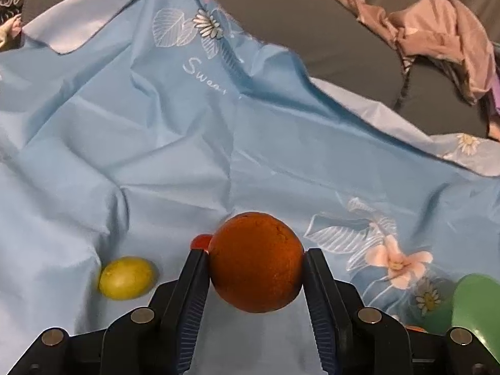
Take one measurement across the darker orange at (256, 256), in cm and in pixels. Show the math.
Physical span ≈ 4.0 cm
Edge pixels: (256, 212), (256, 313)
Apparent span = 313 - 212 = 101 px
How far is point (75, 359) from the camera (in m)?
0.062
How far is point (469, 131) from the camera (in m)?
0.593
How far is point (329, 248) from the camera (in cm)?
32.2
